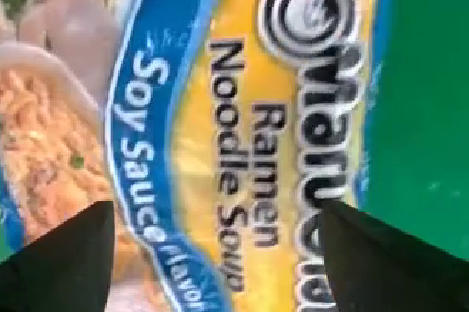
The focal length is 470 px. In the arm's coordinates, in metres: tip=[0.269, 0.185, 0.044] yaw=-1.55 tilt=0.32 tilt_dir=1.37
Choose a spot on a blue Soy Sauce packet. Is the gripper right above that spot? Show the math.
Blue Soy Sauce packet: at (187, 123)
Spot straight below the gripper: (240, 201)
Offset right in the image ≈ -0.015 m
Offset up in the image ≈ 0.021 m
Image right, in the arm's axes = (cos(yaw), sin(yaw)) = (cos(-1.55), sin(-1.55)) = (0.021, -1.000)
Image up, in the arm's axes = (-sin(yaw), cos(yaw)) = (1.000, 0.021)
Move = offset right · image right + offset up · image up = -0.015 · (0.021, -1.000) + 0.021 · (1.000, 0.021) = (0.021, 0.015) m
Goal = tip + move = (0.269, 0.185) + (0.021, 0.015) = (0.290, 0.200) m
Length of the move = √(0.021² + 0.015²) = 0.026 m
Lined up (within 0.02 m)? 0.026 ≥ 0.02, so no
